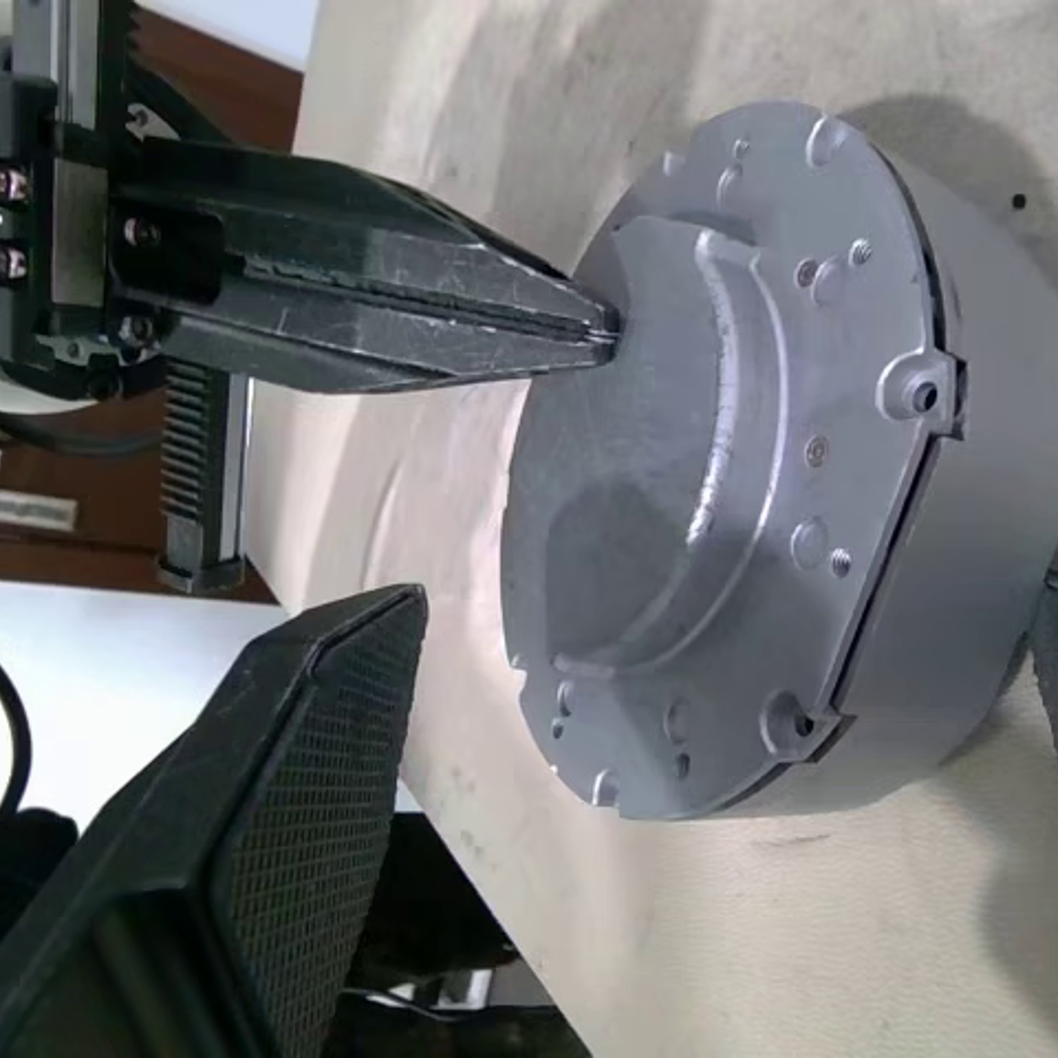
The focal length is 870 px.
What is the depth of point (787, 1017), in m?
0.129
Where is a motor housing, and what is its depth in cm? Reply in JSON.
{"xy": [984, 508], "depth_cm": 8.6}
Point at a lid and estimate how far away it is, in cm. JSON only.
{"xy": [721, 463], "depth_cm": 9.9}
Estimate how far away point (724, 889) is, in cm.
14.5
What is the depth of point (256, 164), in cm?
12.4
